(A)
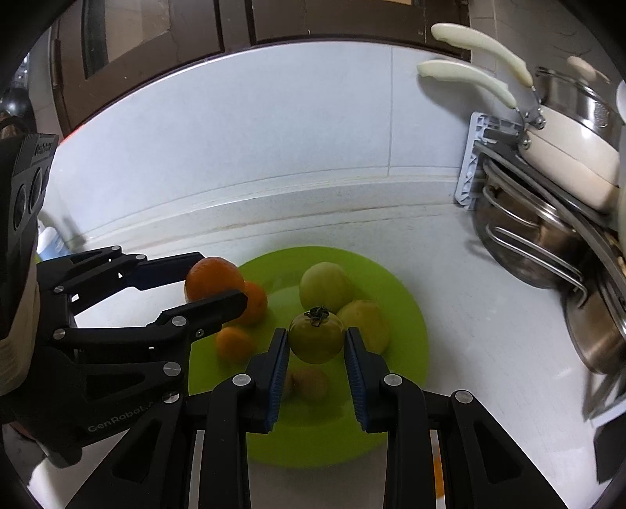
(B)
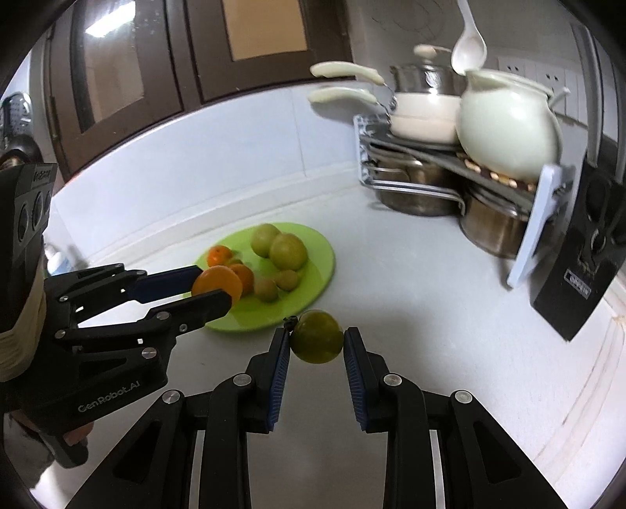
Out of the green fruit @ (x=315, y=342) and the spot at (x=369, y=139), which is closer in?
The green fruit @ (x=315, y=342), it seems.
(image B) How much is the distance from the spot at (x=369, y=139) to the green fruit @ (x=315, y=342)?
approx 0.431 m
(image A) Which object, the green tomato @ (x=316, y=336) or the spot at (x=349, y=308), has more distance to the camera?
I think the spot at (x=349, y=308).
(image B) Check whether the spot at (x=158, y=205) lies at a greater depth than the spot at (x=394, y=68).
Yes.
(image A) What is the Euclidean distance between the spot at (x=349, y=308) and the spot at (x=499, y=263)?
0.243 m
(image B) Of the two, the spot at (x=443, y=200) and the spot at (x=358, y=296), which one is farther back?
I think the spot at (x=443, y=200).
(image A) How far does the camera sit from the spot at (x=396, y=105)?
0.259 m.
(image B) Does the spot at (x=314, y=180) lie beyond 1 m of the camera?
No.
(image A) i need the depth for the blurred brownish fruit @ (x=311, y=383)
Roughly 0.164 m.
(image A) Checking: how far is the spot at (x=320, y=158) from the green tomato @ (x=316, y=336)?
Straight line: 0.277 m.
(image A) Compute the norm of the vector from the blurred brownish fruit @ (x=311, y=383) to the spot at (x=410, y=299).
About 0.120 m, straight-line.
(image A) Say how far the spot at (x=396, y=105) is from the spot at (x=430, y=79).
Best guess: 0.069 m.
